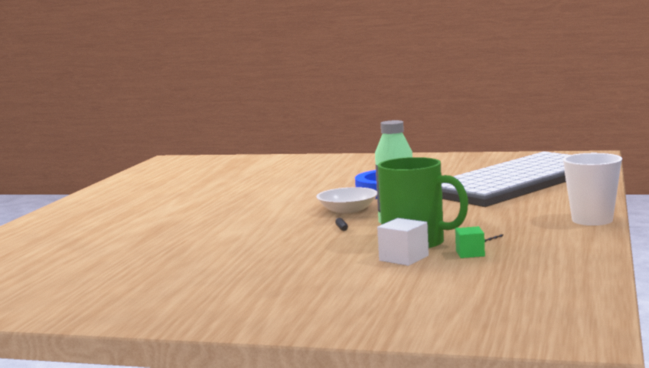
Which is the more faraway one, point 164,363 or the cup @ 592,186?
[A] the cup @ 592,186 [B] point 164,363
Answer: A
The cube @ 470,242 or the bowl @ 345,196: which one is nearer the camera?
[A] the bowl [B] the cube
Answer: B
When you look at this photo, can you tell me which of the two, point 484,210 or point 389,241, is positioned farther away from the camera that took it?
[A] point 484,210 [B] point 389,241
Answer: A
